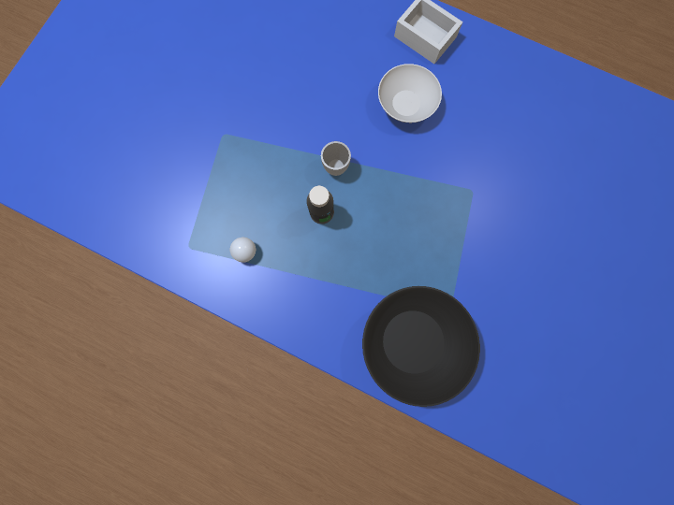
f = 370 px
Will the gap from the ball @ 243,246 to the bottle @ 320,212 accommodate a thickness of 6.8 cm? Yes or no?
yes

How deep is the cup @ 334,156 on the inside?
around 4.9 cm

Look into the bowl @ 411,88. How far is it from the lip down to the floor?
around 3.3 cm

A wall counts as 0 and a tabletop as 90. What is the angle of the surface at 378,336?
around 44°

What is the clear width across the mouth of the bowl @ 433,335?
around 17.5 cm

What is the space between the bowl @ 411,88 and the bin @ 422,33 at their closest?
around 4.4 cm

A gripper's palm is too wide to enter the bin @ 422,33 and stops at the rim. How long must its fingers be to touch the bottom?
around 3.0 cm

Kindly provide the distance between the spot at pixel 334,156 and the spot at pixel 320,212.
around 13.8 cm

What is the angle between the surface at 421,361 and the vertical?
around 90°

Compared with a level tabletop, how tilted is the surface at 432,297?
around 59°

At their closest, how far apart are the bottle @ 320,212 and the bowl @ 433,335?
around 16.2 cm

